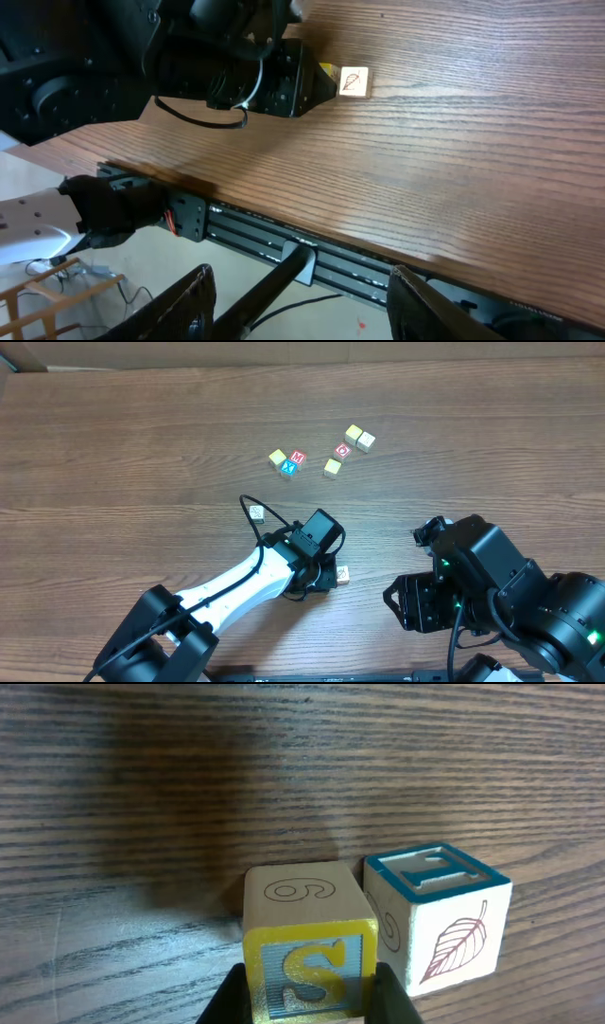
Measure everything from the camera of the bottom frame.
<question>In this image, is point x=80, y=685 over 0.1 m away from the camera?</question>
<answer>no</answer>
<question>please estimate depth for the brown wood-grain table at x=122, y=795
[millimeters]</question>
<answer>The z-distance from the camera to the brown wood-grain table at x=122, y=795 is 84 mm.</answer>
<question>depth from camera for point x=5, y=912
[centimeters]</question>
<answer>In this image, the depth of point x=5, y=912 is roughly 8.7 cm.</answer>
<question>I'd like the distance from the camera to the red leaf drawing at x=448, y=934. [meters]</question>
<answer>From the lens, the red leaf drawing at x=448, y=934 is about 0.088 m away.</answer>
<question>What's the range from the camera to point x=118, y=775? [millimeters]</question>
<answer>The z-distance from the camera to point x=118, y=775 is 82 mm.</answer>
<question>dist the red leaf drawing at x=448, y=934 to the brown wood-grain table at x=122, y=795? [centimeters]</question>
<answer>The distance of the red leaf drawing at x=448, y=934 from the brown wood-grain table at x=122, y=795 is about 8.8 cm.</answer>
